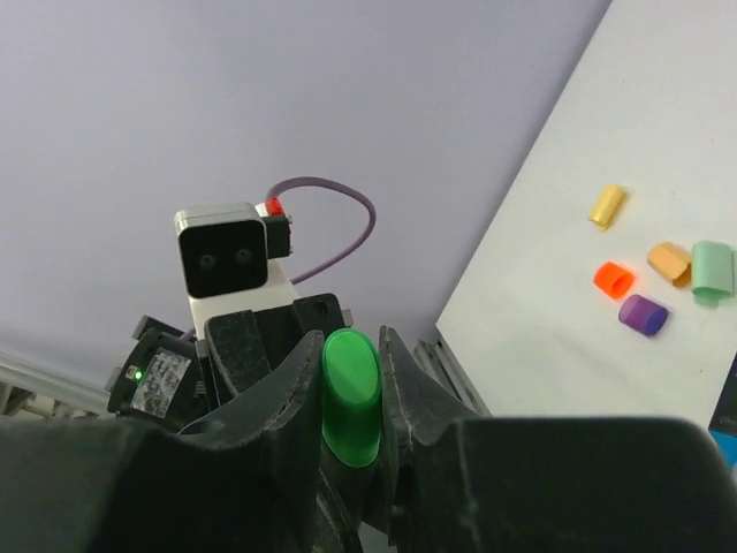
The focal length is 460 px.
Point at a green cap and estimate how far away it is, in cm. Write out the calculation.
Pixel: (351, 385)
Endpoints: (352, 330), (352, 467)
Span in the image = 467 - 330 = 137 px
True span ~ 3.8 cm
Depth = focal length * true span / span in the image = 460 * 3.8 / 137 = 12.8 cm
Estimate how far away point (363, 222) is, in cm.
72.3
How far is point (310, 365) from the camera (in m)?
0.11
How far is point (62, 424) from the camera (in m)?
0.03
